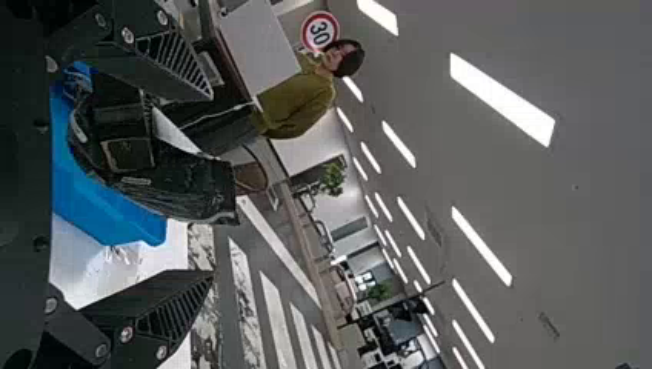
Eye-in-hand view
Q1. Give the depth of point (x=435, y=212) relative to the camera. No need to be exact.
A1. Roughly 5.85 metres from the viewpoint.

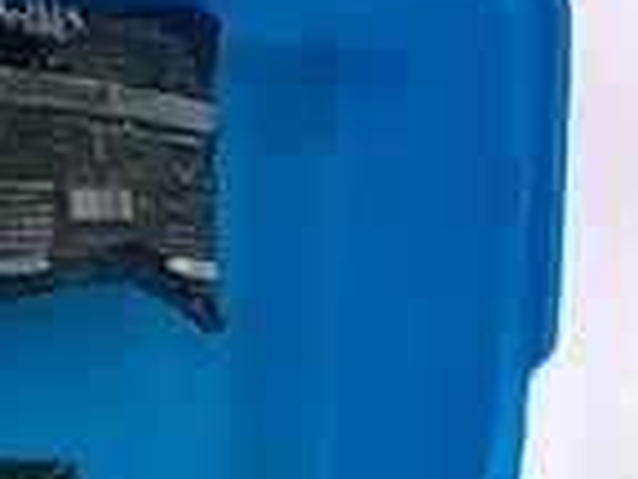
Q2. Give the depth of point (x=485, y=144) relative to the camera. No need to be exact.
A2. Roughly 0.27 metres from the viewpoint.

